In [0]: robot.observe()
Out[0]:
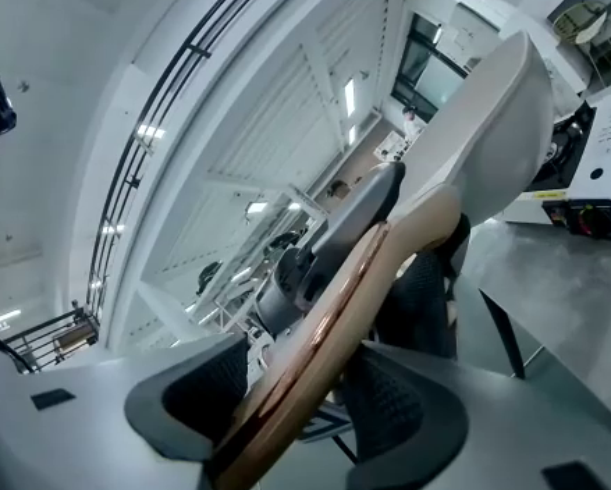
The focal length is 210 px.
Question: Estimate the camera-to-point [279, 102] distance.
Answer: about 7.4 feet

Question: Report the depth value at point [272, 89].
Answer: about 6.5 feet

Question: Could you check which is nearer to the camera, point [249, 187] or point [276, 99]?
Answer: point [276, 99]

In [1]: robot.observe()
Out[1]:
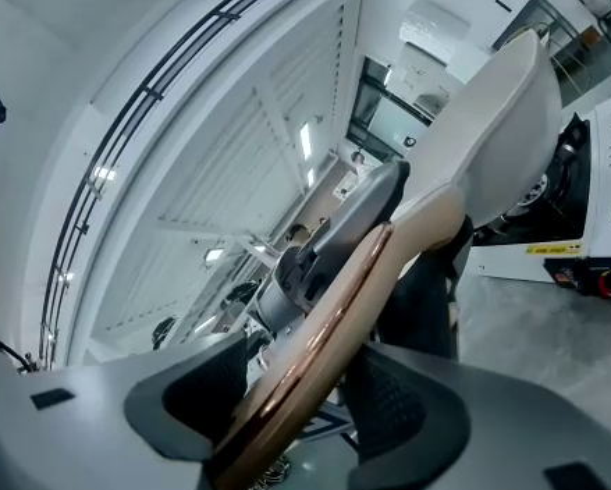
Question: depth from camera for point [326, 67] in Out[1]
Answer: about 8.8 feet

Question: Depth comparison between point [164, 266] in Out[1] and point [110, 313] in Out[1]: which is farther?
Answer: point [164, 266] in Out[1]

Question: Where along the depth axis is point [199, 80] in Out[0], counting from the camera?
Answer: about 4.4 feet

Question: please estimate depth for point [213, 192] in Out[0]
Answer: about 8.6 feet

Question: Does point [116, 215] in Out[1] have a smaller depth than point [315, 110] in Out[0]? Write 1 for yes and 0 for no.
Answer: 1

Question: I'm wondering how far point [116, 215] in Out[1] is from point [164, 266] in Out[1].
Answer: about 4.4 feet

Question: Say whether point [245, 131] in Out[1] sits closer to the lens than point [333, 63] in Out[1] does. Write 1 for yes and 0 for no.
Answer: 1

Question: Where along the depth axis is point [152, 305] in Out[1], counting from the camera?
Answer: about 9.6 feet

